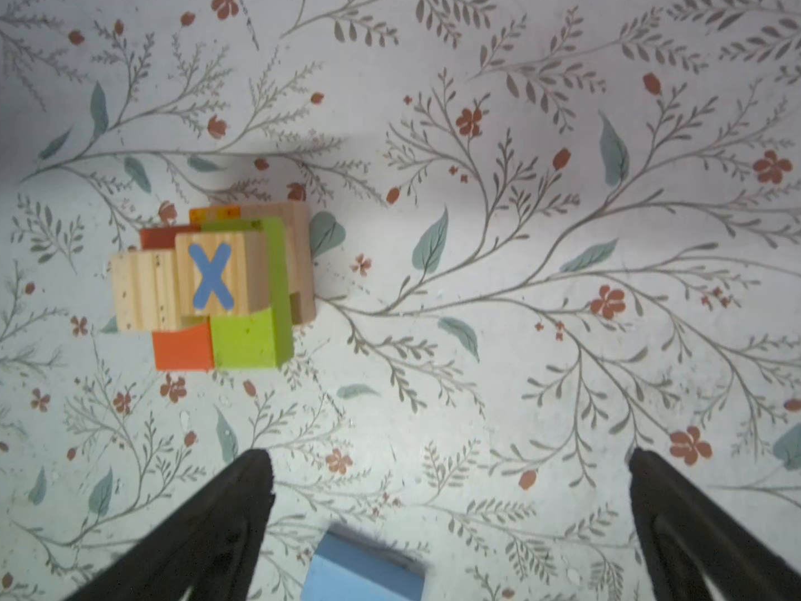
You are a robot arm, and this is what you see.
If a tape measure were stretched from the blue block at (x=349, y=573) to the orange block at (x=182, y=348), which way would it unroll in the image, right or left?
Left
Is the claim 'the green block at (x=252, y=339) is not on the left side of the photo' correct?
No
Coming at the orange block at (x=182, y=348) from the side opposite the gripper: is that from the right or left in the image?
Left
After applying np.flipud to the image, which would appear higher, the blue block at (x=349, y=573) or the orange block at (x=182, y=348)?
The blue block
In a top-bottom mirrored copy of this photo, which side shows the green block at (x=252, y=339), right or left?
Left
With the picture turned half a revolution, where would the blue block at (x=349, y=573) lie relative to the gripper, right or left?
Right
